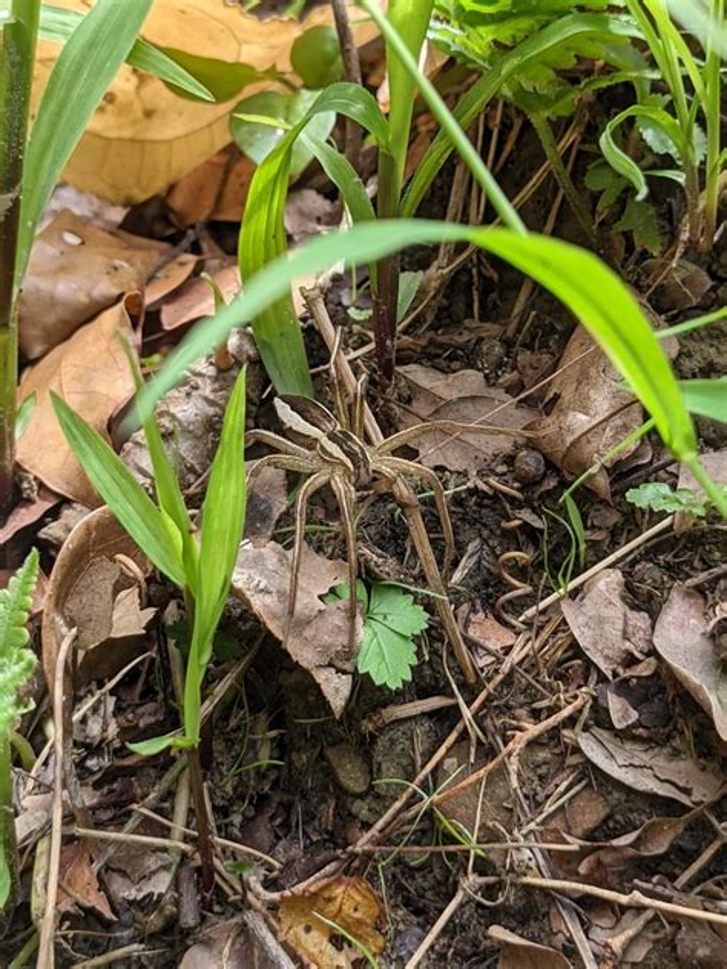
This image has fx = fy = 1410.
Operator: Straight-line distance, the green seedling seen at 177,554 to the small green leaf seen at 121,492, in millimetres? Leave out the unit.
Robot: 15
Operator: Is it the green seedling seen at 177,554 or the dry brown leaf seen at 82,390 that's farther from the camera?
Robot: dry brown leaf
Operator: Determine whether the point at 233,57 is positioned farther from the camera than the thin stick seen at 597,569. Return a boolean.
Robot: True
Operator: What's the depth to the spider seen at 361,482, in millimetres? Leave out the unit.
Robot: 287
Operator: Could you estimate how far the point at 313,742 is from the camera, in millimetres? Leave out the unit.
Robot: 290
